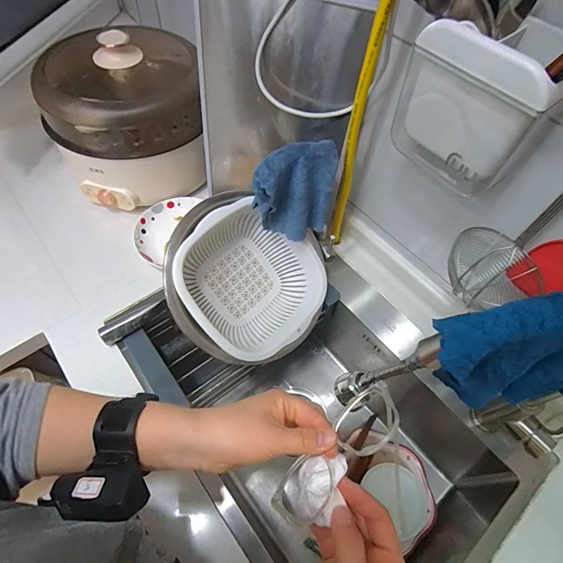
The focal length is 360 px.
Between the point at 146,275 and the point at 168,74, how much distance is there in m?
0.380

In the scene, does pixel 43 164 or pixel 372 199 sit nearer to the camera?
pixel 372 199

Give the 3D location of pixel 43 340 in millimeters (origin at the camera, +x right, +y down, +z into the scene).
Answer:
(-424, 106, 637)

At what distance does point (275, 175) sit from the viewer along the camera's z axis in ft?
1.695

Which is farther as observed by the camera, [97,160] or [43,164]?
[43,164]

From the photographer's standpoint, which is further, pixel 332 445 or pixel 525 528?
pixel 525 528

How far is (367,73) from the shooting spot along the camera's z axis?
17.75 inches

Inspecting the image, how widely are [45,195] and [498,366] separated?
37.19 inches

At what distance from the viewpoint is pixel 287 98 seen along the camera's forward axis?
573mm

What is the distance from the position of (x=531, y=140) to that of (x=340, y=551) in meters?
0.456

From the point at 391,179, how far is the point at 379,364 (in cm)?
38.3

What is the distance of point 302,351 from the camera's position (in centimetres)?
81.0

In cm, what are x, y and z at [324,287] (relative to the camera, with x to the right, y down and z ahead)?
(8.0, 1.1, 66.1)

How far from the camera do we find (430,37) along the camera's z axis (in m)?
0.362

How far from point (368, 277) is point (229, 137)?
0.439m

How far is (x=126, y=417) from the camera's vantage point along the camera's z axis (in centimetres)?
29.9

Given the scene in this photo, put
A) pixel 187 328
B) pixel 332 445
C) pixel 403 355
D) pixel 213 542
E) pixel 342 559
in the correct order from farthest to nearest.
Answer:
pixel 403 355 > pixel 187 328 > pixel 213 542 > pixel 332 445 > pixel 342 559

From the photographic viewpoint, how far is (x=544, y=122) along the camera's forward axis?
15.40 inches

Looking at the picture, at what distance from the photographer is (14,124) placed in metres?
0.892

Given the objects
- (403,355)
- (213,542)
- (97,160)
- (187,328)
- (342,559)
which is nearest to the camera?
(342,559)

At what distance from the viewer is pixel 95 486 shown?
0.882 feet

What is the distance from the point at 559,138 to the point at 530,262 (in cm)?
15.0

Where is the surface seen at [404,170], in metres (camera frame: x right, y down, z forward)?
(0.212, -0.192, 0.615)
